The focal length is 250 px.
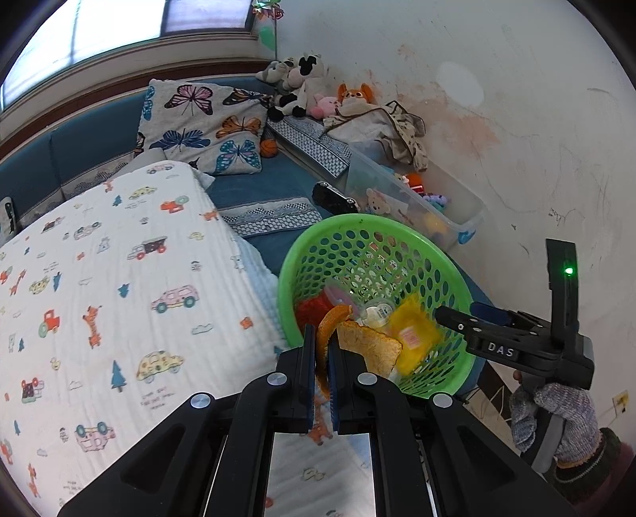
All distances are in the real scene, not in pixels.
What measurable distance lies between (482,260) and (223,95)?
1.25 metres

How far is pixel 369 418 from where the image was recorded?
6.2 centimetres

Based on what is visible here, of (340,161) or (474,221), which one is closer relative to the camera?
(474,221)

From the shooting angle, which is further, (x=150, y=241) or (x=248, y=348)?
(x=150, y=241)

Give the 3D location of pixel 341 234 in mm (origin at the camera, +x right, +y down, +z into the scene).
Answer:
(35, -52, 348)

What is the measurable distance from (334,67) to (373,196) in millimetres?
772

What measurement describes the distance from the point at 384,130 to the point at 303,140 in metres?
0.35

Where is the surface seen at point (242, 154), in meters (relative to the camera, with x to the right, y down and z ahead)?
(-0.307, -0.479, 0.894)

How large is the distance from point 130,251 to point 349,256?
1.067 feet

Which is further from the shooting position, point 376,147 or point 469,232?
point 376,147

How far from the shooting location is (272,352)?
208mm

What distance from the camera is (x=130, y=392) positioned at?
0.15m

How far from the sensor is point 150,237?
260mm

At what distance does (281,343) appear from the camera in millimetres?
218

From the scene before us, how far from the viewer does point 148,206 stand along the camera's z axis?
0.29m

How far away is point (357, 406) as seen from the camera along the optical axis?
0.07 meters

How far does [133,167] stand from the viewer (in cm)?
66.9

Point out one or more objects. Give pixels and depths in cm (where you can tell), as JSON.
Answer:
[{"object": "printed blanket", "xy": [99, 278]}, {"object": "orange peel", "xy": [330, 322], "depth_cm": 11.6}]
